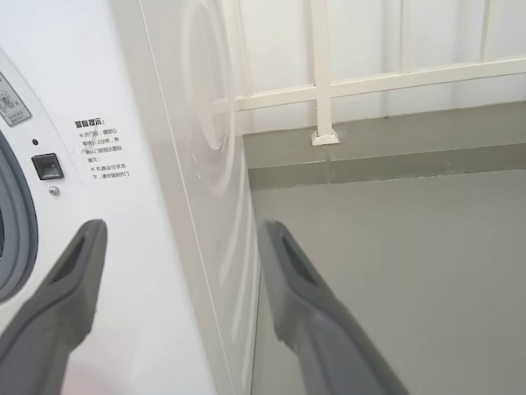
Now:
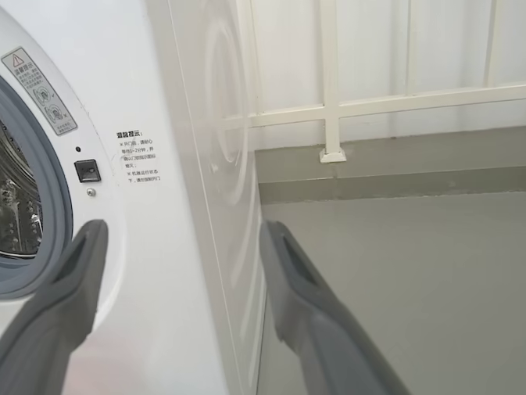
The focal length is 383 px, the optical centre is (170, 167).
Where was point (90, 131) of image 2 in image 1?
[44, 120]
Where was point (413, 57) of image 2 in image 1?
[406, 32]
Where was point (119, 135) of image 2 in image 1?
[78, 125]
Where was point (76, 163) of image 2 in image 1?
[35, 158]
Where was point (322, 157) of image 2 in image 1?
[314, 140]
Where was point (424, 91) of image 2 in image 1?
[418, 68]
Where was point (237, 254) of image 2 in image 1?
[226, 249]
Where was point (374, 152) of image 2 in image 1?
[367, 133]
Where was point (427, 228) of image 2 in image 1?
[423, 210]
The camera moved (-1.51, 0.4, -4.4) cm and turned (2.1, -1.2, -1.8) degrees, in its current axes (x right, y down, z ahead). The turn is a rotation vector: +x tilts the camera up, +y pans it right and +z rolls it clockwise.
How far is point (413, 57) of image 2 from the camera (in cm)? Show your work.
Match in image 1: (406, 32)
Lens distortion: small
Corrected for the turn = (406, 32) rotated by (-2.1, 1.2, 1.8) degrees = (418, 53)
Shift in x = 418 - 413 = 5 px, too small to triangulate
Depth: about 91.1 cm
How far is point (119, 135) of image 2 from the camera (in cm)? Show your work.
Match in image 1: (78, 125)
Lens distortion: small
Corrected for the turn = (78, 125) rotated by (-2.1, 1.2, 1.8) degrees = (88, 137)
Shift in x = 88 - 119 = -31 px
Pixels from centre = 88 - 170 = -82 px
Depth = (focal length * move right - pixels from centre * move ahead) / shift = (383 * (-1.51) - (-82) * (-4.4)) / (-31) = (-578.33 - 360.8) / (-31) = -939.13 / (-31) = 30.3 cm
